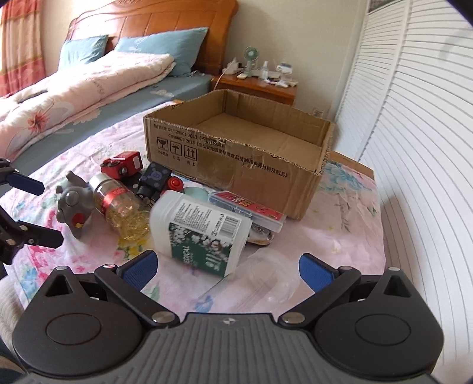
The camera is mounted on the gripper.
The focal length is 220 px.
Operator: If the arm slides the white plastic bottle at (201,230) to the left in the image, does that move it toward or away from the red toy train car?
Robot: toward
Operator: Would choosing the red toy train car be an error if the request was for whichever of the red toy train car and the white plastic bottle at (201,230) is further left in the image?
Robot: no
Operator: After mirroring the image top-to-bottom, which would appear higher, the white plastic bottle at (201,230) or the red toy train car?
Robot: the white plastic bottle
